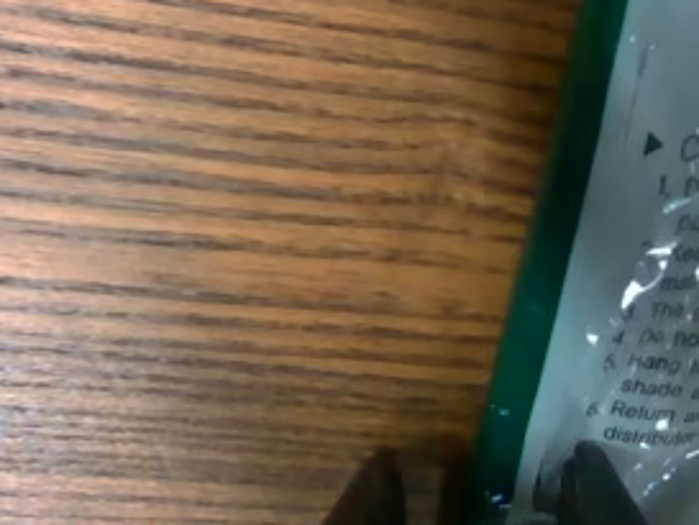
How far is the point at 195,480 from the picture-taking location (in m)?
0.100

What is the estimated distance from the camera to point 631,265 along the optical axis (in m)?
0.088

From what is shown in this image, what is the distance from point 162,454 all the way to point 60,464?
0.011m

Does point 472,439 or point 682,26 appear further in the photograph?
point 472,439

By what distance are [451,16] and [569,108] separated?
0.050ft

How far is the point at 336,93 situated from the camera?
83 mm

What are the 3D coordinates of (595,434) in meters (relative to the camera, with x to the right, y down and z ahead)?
(0.029, 0.020, 0.096)

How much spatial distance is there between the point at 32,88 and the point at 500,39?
4.5cm

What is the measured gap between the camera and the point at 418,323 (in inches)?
3.66

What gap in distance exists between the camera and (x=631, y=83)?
81mm

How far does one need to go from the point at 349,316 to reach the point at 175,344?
19mm

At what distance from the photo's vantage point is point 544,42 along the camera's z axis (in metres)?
0.081

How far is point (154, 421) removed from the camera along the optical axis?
0.097m

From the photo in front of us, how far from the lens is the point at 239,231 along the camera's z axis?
0.291ft

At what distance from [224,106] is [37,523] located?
0.172 feet

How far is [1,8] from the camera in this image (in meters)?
0.080

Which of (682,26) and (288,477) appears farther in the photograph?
(288,477)

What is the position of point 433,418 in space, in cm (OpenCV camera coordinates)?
(1.0, 1.8, 9.8)

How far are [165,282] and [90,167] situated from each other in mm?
14

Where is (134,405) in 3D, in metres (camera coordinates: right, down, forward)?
(-0.023, 0.015, 0.096)
